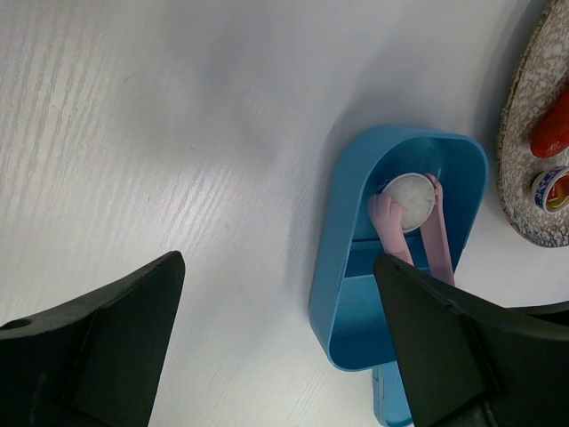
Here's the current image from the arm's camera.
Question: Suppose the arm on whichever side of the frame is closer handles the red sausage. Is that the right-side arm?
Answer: Yes

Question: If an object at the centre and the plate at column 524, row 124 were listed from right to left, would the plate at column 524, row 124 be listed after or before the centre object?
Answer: Before

